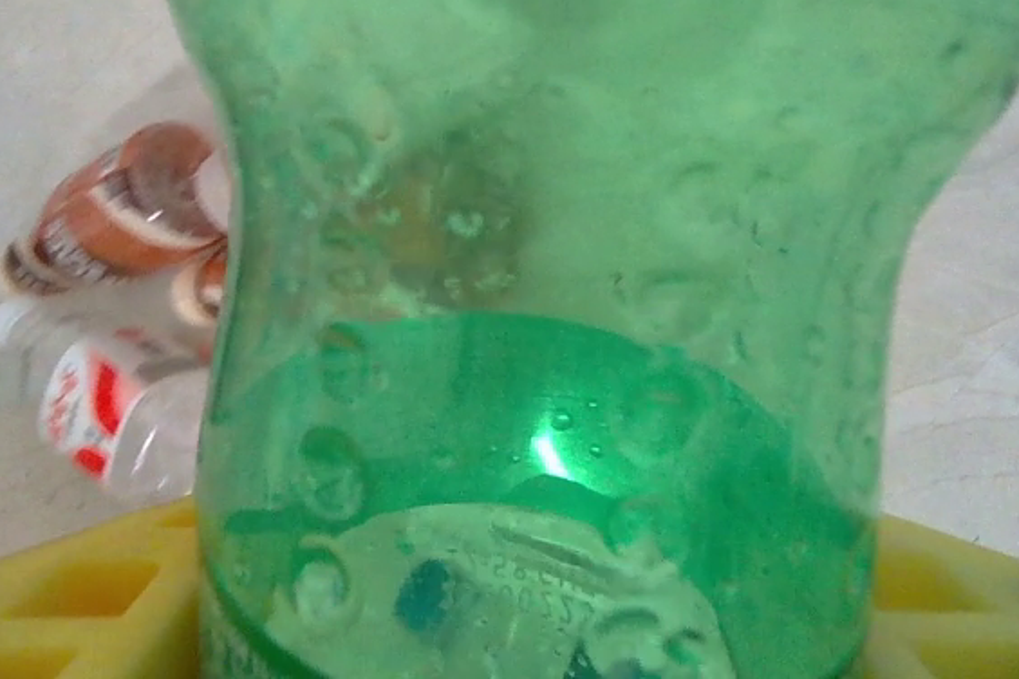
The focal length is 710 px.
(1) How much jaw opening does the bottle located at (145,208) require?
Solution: 5.2 centimetres wide.
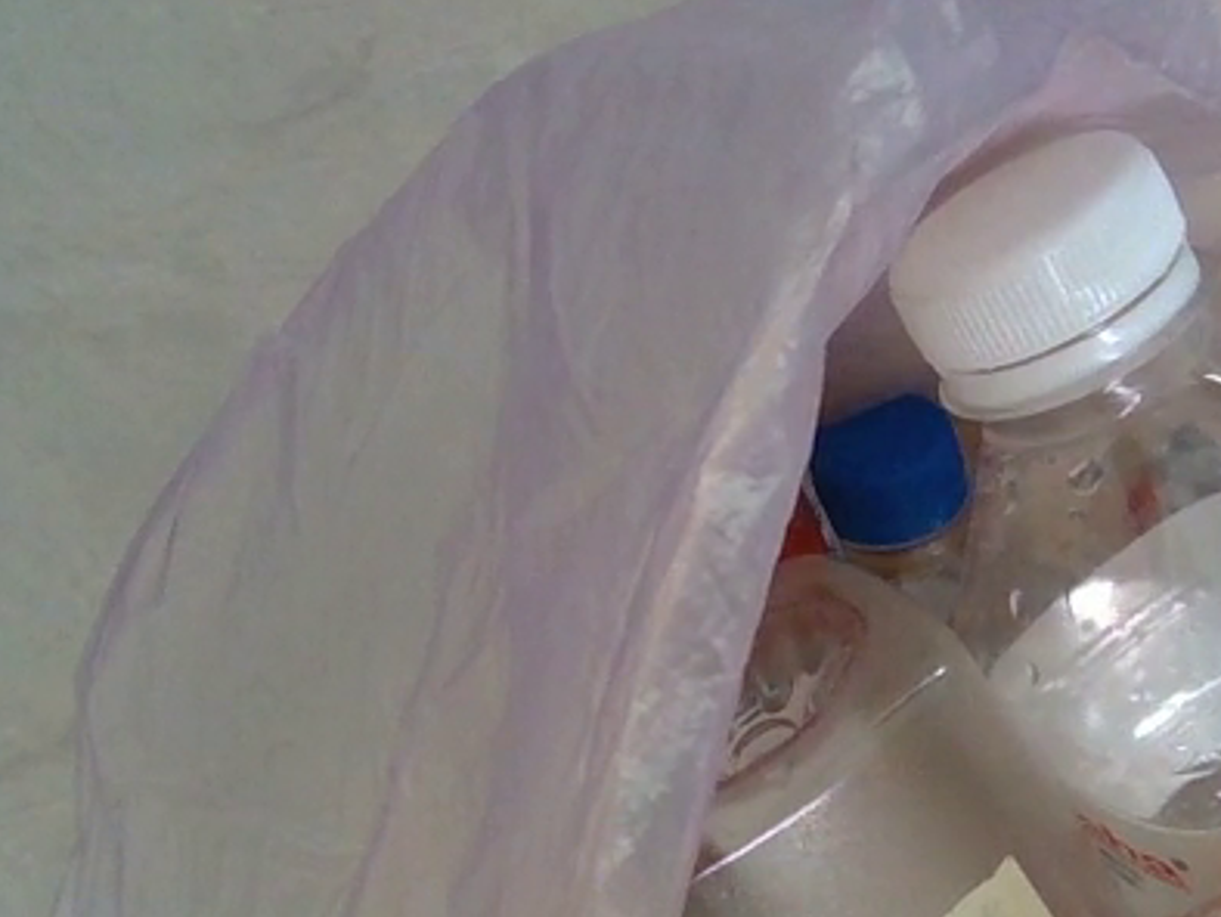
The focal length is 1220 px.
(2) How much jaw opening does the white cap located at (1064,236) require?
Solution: 3.2 centimetres wide.
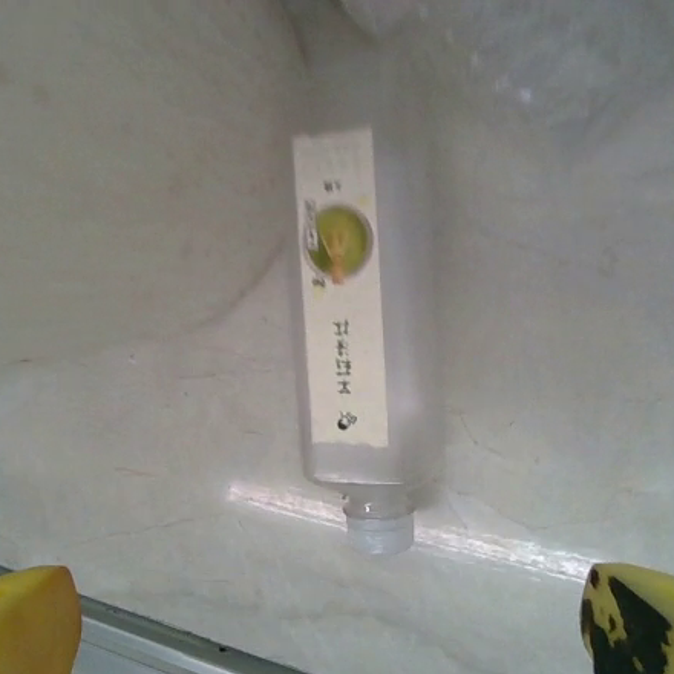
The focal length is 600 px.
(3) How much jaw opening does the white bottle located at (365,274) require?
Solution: 6.0 centimetres wide.
